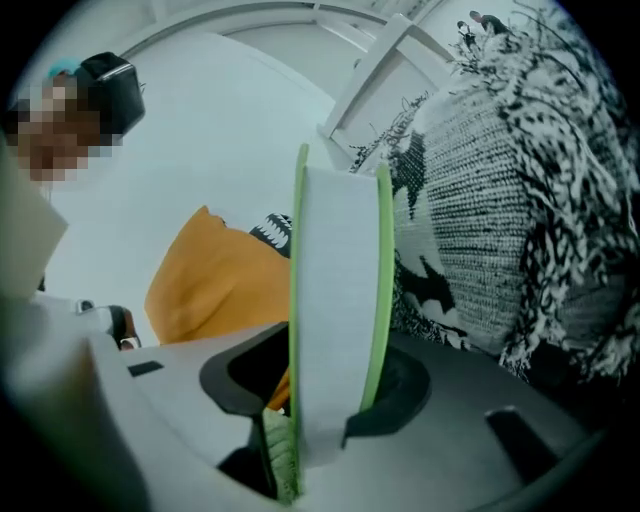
1. Give an estimate of the distance between the point at (227, 297) and the point at (247, 151). [cm] A rough figure will do. Leave out the unit.
51
2. Using depth, how far is the point at (306, 136) from the point at (329, 118), in cm? A rough figure will do. Leave out the unit.
12
3. Between the point at (227, 297) and the point at (306, 136), which is nearer the lens?
point at (227, 297)
4. in the picture how much farther away the point at (331, 135) is than the point at (218, 323)
[cm] A rough figure will do. Leave out the unit.
30
5. Tell me the distance from the camera to the point at (214, 259). [cm] A rough figure will do. Leave out the unit.
28
